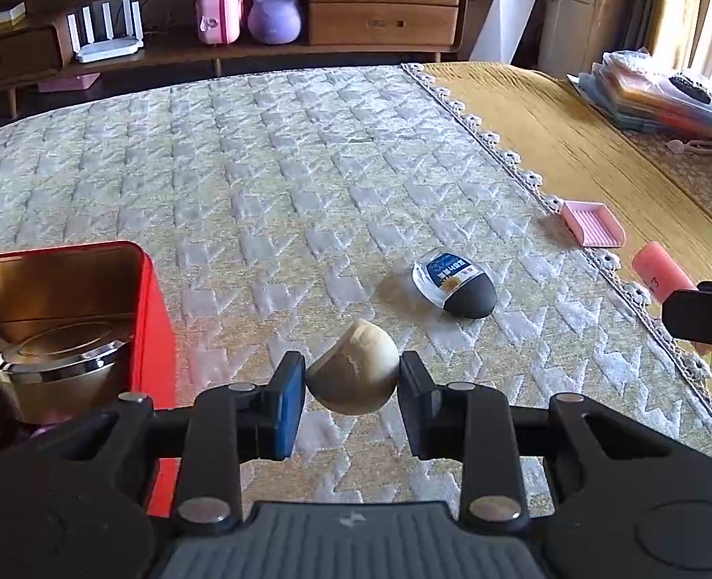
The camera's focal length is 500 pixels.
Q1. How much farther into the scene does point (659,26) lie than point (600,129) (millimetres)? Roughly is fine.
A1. It's 744 millimeters deeper.

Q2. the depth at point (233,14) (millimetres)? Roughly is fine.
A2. It's about 1355 millimeters away.

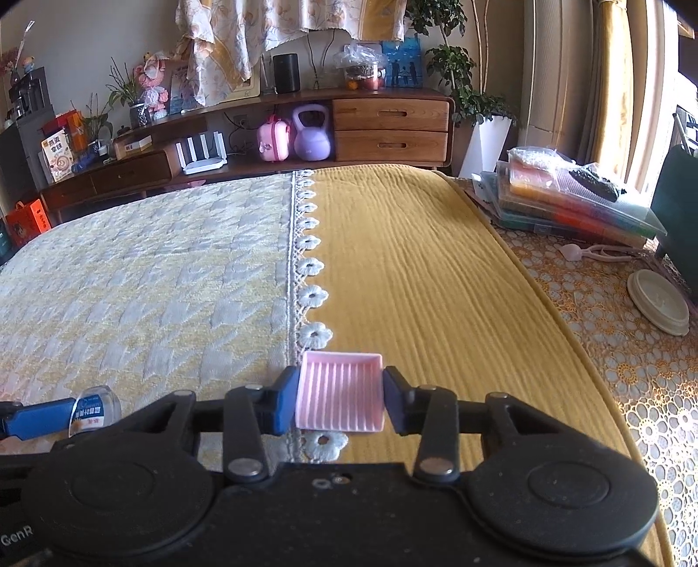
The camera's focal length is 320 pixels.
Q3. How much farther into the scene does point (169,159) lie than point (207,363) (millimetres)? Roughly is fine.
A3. It's 1180 millimeters deeper.

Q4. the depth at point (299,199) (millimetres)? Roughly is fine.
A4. It's about 340 millimeters away.

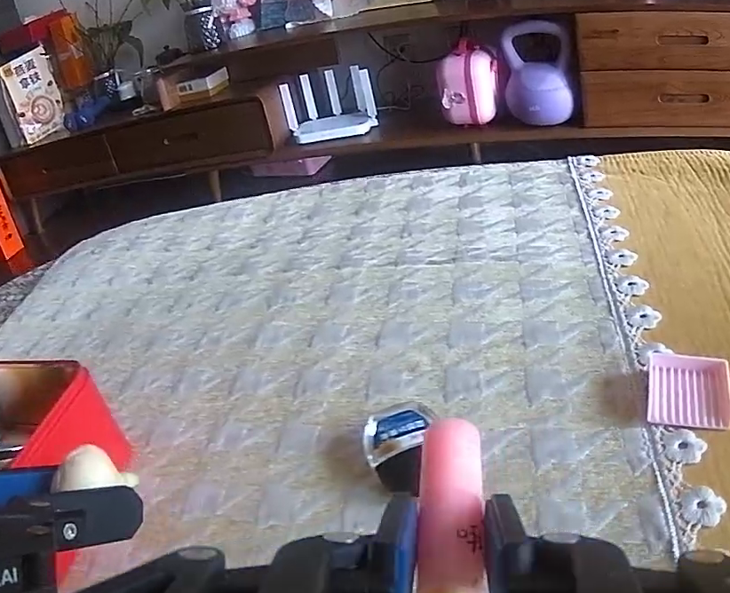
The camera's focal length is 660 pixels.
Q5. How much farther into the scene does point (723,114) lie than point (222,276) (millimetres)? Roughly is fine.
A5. It's 864 millimeters deeper.

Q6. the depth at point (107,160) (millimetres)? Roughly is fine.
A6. It's about 1991 millimeters away.

